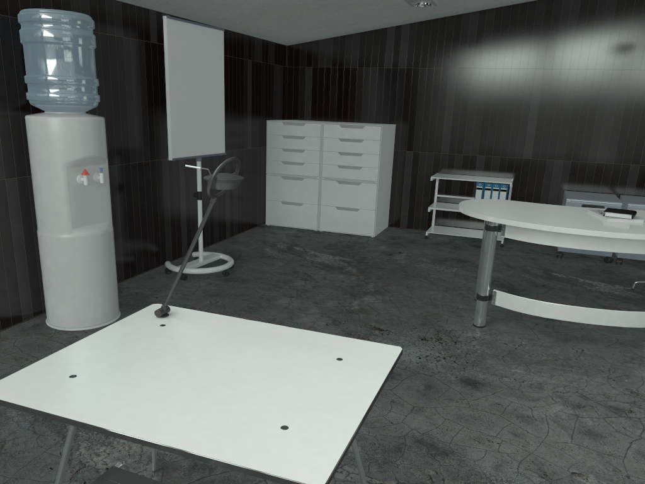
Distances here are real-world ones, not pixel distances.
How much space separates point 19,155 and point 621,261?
4958 millimetres

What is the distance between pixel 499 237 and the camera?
228 inches

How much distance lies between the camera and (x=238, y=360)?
1570mm

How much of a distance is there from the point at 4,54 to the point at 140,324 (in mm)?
2178

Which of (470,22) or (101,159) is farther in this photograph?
(470,22)

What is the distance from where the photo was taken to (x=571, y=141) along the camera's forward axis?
18.4 ft

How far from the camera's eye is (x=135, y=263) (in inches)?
171

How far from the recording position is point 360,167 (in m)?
6.41

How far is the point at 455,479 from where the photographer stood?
2.14 metres

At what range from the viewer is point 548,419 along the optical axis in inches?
101

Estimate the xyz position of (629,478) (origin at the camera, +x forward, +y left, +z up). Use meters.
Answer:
(2.17, -1.19, -0.92)

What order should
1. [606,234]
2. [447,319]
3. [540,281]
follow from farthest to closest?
1. [540,281]
2. [447,319]
3. [606,234]

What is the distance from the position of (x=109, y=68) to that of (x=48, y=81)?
950mm

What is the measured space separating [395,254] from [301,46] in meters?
2.76

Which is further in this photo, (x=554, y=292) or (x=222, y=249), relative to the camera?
(x=222, y=249)

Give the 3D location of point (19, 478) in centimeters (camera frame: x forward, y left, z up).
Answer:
(206, 111, -87)

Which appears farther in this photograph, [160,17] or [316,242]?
[316,242]

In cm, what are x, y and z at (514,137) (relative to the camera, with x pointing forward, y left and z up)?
(578, -199, 108)

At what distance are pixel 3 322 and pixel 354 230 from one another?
11.7 feet

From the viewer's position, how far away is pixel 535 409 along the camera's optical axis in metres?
2.64

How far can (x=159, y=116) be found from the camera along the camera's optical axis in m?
4.41

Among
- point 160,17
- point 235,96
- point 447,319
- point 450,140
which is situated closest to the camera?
point 447,319

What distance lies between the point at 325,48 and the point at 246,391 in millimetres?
5509
